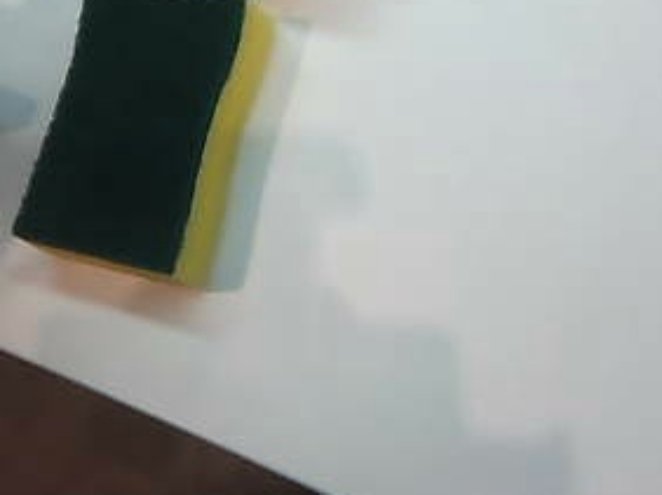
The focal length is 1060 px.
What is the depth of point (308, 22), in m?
0.40
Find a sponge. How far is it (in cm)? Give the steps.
Position in the image: (130, 184)
Edge pixels: (60, 100), (237, 146)
Apparent span = sqrt((237 - 60)**2 + (146 - 100)**2) = 183 px
True span ~ 7.0 cm
Distance from the camera = focal length * true span / apparent span = 1060 * 7.0 / 183 = 40.5 cm
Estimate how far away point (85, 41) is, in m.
0.40
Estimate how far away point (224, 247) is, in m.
0.39
